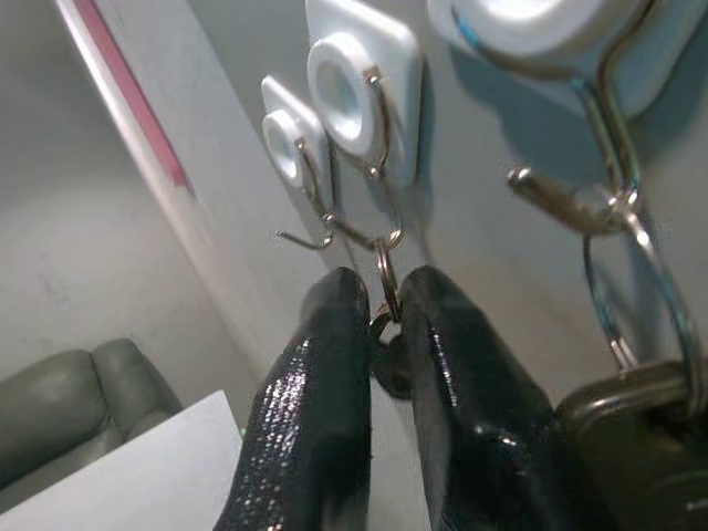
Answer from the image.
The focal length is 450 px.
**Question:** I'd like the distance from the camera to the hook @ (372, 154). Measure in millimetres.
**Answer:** 111

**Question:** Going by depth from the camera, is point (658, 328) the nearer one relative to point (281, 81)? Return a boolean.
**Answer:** True

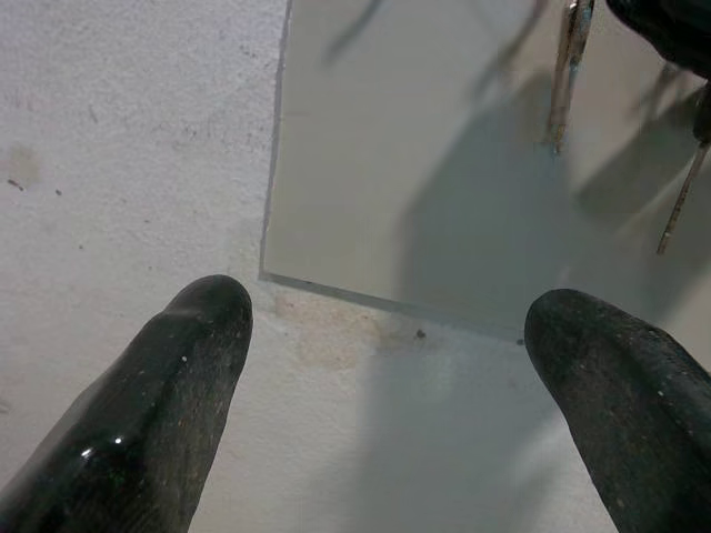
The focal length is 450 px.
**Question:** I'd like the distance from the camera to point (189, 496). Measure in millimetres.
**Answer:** 71

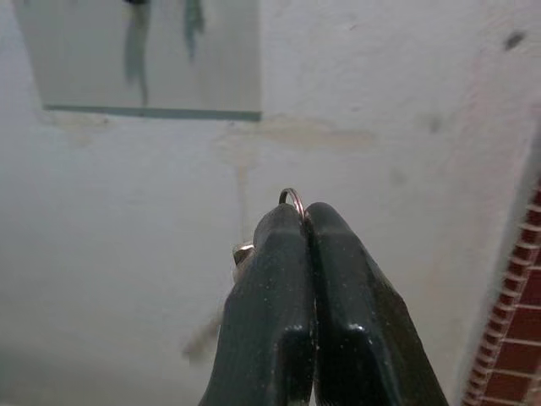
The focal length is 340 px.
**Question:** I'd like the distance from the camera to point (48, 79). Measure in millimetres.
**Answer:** 406

